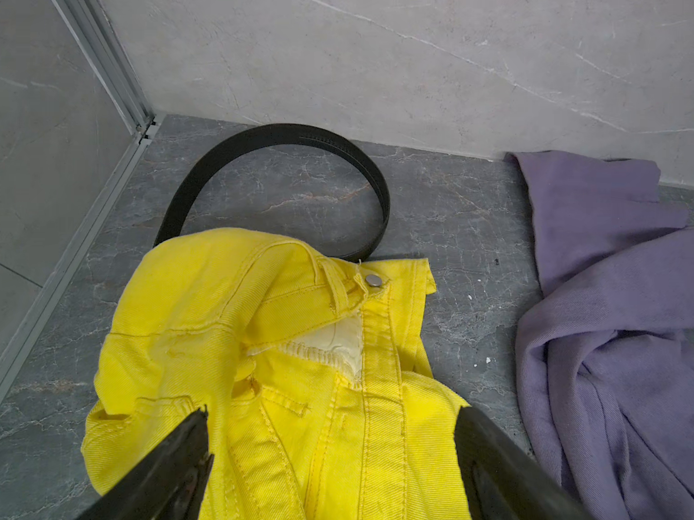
Prompt: If the photo were rotated 360 degrees, which side would the mauve cloth garment at pixel (642, 440) end up on, right or left?
Response: Right

Prompt: Of the two upright gridlines in a rule-of-thirds overlay, which one, right or left, is more distant from the mauve cloth garment at pixel (642, 440)?
Response: Left

